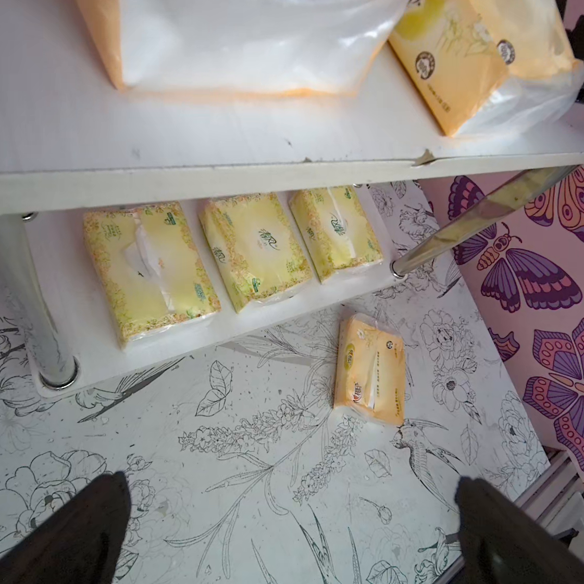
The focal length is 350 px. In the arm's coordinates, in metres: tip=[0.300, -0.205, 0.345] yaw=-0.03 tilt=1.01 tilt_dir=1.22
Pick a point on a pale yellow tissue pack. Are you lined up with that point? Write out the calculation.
Pale yellow tissue pack: at (141, 248)
Spot straight below the gripper: (150, 490)
Error right in the image ≈ -0.054 m
Error up in the image ≈ 0.191 m
Image right, in the arm's axes = (cos(yaw), sin(yaw)) = (cos(-0.03), sin(-0.03)) = (1.000, -0.030)
Image up, in the arm's axes = (-sin(yaw), cos(yaw)) = (0.030, 1.000)
Move = error right * image right + error up * image up = -0.054 * (1.000, -0.030) + 0.191 * (0.030, 1.000) = (-0.048, 0.193) m
New position = tip + move = (0.300, -0.205) + (-0.048, 0.193) = (0.252, -0.012) m
Distance to move = sqrt((-0.048)^2 + 0.193^2) = 0.199 m
Lined up (within 0.02 m)? 0.199 >= 0.02, so no
